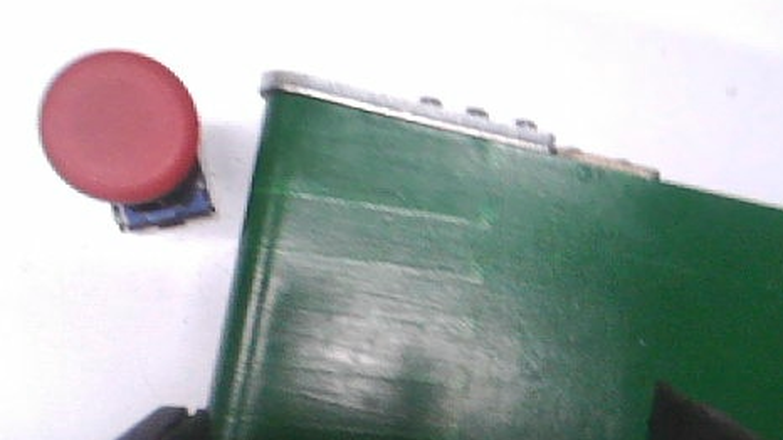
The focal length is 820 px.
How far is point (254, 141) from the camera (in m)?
0.288
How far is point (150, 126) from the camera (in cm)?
21.2
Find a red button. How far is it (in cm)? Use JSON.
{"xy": [118, 125], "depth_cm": 21.1}
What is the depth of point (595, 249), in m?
0.234
